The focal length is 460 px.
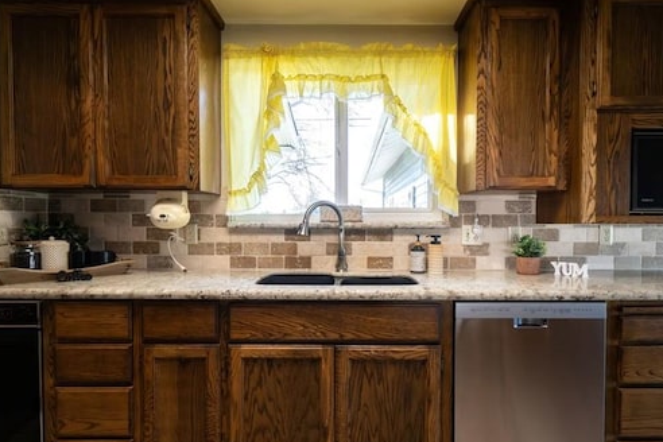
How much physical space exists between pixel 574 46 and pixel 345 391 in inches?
73.1

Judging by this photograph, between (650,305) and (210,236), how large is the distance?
6.95 ft

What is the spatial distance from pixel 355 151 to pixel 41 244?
1640 mm

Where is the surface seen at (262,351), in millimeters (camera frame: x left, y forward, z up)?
(282, 1885, -532)

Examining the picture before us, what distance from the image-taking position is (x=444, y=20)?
8.20 ft

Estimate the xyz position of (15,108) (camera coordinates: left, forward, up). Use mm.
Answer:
(1467, 2218, 522)

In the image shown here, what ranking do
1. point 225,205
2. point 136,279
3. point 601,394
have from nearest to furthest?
1. point 601,394
2. point 136,279
3. point 225,205

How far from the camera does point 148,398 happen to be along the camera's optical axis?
190cm

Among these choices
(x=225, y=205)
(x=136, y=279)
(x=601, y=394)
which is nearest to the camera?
(x=601, y=394)

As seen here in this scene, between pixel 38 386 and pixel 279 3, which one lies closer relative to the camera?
pixel 38 386

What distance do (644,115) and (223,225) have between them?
214cm

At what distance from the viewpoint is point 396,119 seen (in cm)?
252

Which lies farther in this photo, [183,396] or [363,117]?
[363,117]

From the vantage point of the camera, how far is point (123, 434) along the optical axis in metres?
1.90

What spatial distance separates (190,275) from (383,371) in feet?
3.62

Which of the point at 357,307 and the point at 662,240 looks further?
the point at 662,240

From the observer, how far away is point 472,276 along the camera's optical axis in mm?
2267

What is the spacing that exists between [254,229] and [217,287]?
0.68 meters

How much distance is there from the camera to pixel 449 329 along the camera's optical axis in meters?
1.86

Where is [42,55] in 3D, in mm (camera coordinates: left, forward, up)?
(1343, 2221, 767)

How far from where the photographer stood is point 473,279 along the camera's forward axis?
2147 mm

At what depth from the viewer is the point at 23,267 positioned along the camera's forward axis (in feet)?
7.15

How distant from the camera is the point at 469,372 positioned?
1846 millimetres
